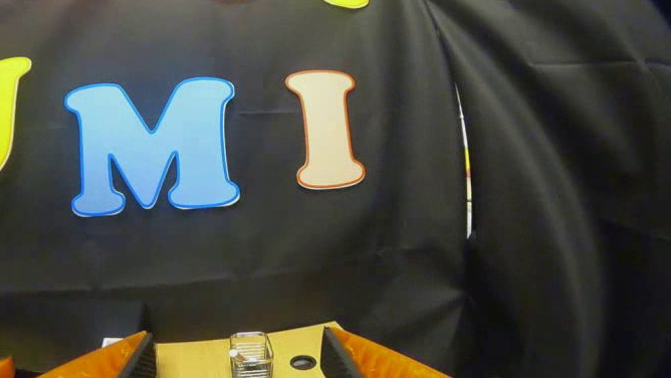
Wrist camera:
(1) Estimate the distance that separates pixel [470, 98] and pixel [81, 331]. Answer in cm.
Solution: 100.3 cm
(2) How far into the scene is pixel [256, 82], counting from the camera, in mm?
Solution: 605 mm
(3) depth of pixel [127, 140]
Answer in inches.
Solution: 19.1 in
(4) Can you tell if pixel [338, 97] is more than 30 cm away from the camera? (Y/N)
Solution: Y
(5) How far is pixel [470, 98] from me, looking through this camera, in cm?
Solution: 77.4 cm
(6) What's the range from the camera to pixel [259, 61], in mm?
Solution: 605 mm
